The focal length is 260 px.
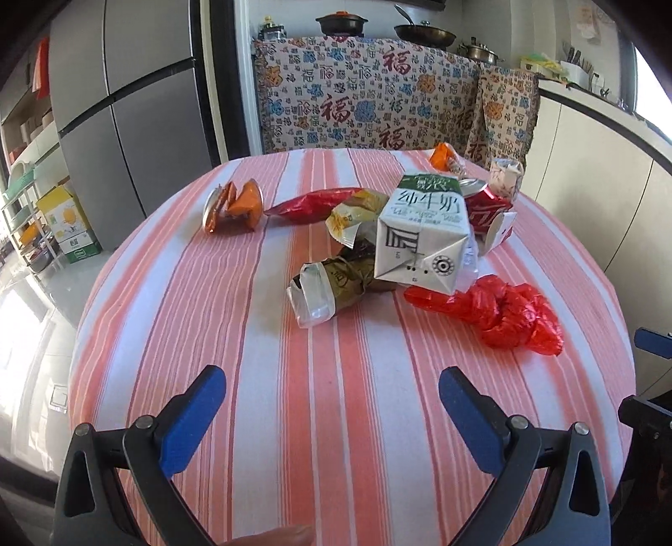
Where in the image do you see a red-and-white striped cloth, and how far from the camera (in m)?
(319, 412), 0.144 m

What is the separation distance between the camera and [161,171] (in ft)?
2.804

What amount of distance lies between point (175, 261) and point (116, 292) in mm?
82

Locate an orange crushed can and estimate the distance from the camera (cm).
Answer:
(233,206), 24.3 cm

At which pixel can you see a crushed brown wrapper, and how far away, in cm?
(332, 282), 18.7 cm

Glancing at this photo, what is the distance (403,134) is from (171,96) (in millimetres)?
975

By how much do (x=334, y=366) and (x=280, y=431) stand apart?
0.056m

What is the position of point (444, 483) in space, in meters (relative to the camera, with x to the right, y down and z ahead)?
(0.066, 0.113, 0.107)

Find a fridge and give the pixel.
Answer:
(135, 118)

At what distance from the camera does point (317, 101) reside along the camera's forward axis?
81.6cm

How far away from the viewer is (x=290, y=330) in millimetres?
187

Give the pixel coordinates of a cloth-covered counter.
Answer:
(370,101)

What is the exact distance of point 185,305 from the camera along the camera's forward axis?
0.204 m

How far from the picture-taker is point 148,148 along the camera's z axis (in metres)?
0.766

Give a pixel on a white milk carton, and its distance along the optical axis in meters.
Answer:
(420, 235), 0.135 meters

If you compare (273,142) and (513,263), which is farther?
(273,142)

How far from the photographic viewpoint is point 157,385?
149 millimetres

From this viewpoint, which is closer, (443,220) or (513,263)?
(443,220)

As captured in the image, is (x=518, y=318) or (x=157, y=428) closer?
(x=157, y=428)

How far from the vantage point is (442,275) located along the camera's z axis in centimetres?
13.9

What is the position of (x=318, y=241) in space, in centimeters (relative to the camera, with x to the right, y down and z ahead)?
(-1.2, -4.8, 26.2)

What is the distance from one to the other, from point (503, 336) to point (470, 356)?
0.095 ft

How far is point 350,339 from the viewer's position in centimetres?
18.1
